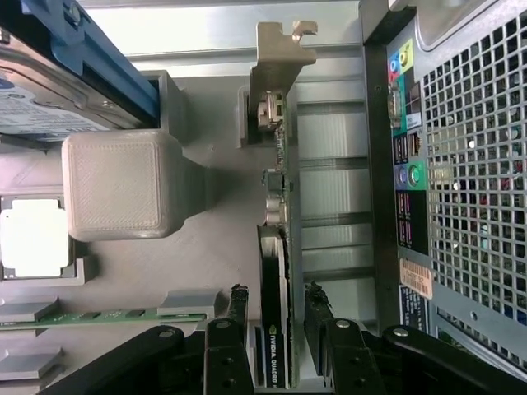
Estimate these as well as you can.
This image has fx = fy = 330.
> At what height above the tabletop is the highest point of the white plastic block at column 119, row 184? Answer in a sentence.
Its top is 0.142 metres up.
